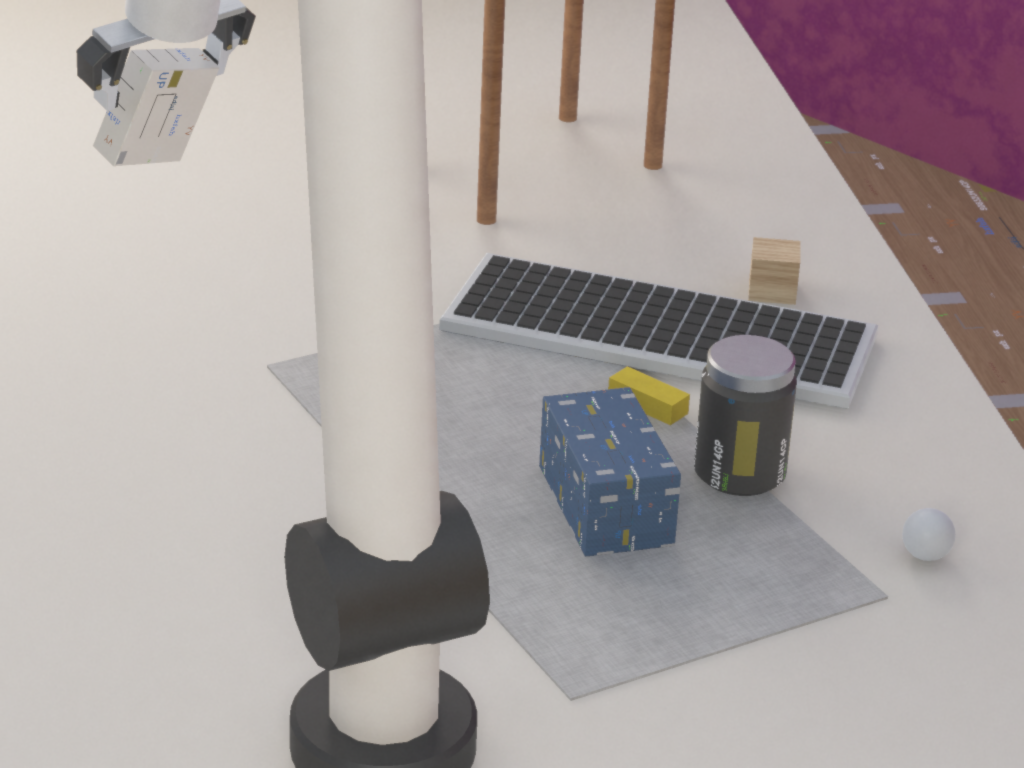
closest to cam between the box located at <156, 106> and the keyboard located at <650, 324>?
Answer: box
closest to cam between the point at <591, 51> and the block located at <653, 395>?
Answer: block located at <653, 395>
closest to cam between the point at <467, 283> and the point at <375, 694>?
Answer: point at <375, 694>
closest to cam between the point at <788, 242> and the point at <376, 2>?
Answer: point at <376, 2>
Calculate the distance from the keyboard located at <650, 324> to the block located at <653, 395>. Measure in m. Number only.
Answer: 0.12
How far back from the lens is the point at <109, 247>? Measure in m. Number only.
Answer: 2.30
